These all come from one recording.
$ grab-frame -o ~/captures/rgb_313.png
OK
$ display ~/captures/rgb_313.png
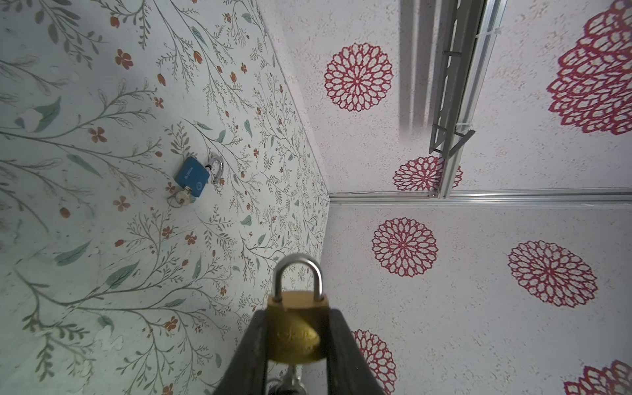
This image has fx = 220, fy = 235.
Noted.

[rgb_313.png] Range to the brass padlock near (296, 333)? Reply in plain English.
76 mm or so.
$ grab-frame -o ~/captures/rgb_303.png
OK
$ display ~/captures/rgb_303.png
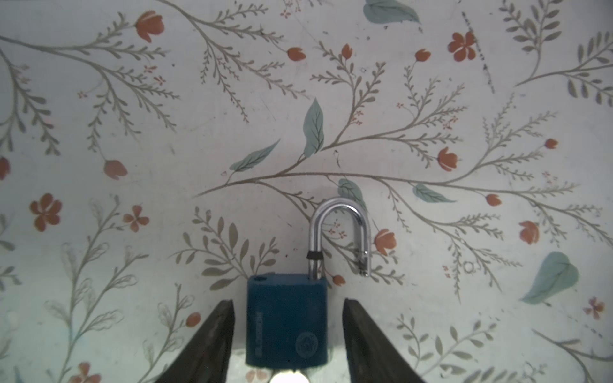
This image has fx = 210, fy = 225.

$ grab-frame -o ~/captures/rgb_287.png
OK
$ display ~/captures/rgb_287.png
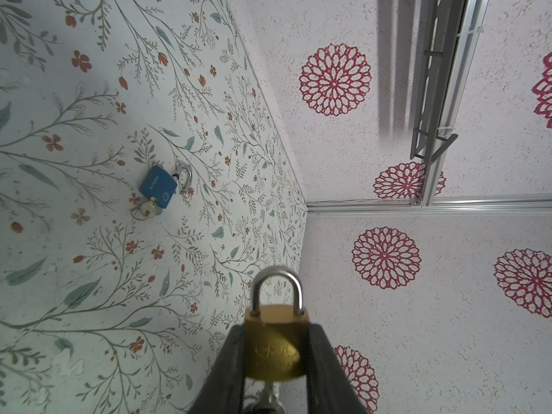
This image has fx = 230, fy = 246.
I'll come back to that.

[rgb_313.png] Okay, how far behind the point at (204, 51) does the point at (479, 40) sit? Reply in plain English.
The point at (479, 40) is farther by 94 mm.
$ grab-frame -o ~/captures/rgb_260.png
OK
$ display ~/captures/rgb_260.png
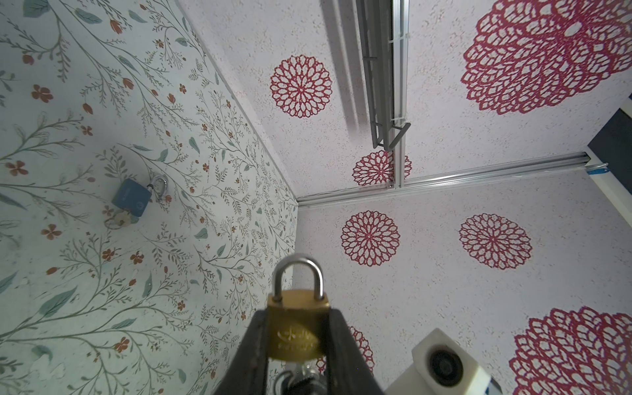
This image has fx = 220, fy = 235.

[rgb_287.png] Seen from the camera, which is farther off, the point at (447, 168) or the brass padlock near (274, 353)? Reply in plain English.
The point at (447, 168) is farther.
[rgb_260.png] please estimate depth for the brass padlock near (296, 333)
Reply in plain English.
77 mm or so.
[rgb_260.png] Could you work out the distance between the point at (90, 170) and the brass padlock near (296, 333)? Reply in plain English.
roughly 319 mm
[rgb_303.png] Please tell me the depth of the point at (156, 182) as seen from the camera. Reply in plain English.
Roughly 111 mm from the viewpoint.
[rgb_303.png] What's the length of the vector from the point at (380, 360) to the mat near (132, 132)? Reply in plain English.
Straight line: 140 mm.
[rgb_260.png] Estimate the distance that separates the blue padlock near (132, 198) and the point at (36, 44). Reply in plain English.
177 mm
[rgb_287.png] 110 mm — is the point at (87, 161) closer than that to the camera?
No.
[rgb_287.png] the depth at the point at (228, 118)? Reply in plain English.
Maybe 434 mm.
